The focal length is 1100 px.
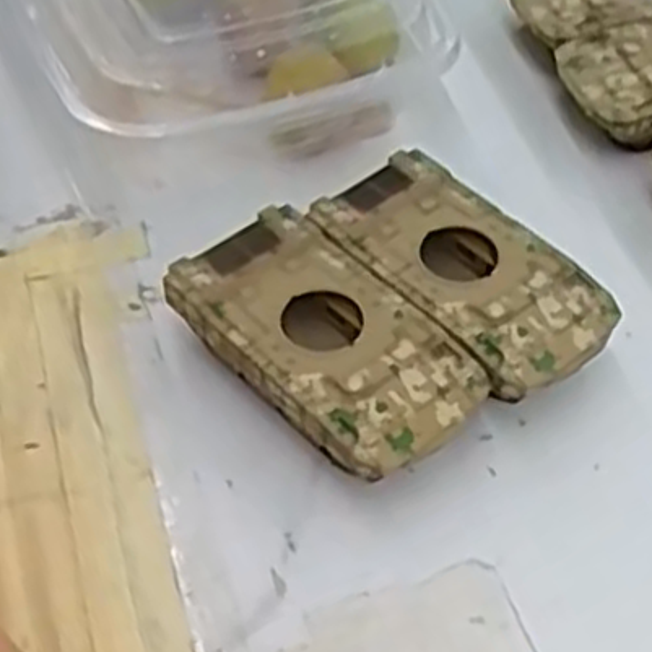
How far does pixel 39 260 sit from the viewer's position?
0.37 m

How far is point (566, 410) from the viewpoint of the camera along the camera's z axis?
1.105 feet

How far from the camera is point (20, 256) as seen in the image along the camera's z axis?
37.5 cm

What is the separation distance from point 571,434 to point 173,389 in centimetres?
12.2

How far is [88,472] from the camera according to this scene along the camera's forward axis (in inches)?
12.39

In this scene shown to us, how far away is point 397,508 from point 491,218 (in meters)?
0.10

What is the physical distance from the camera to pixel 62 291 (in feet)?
1.20

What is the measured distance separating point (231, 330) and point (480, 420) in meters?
0.08

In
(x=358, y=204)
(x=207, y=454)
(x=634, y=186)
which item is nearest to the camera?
(x=207, y=454)

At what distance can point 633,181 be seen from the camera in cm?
40.3

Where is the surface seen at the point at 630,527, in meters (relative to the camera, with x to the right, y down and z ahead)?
(0.087, 0.058, 0.312)

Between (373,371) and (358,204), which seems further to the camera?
(358,204)

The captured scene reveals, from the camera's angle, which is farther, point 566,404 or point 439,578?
point 566,404

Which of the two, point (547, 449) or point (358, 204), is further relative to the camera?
point (358, 204)

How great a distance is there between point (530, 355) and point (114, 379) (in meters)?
0.13

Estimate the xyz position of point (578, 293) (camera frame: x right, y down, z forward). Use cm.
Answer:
(7.8, -1.0, 33.9)

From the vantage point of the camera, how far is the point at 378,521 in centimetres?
31.0

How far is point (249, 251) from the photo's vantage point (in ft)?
1.14

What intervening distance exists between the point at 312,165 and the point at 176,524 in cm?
16.0

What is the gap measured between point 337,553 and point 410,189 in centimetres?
12.6

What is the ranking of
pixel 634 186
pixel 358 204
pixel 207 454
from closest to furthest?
pixel 207 454, pixel 358 204, pixel 634 186

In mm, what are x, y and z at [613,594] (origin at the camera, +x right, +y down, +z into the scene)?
(80, 74, 298)

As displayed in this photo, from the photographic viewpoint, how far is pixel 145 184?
394 millimetres
